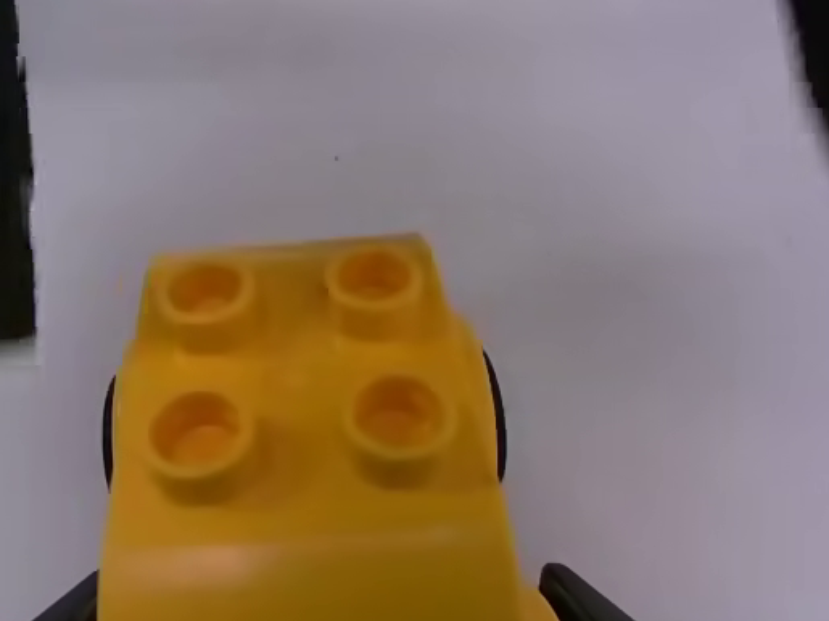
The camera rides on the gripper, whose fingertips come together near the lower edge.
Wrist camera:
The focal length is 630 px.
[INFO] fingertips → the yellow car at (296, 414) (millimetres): 43
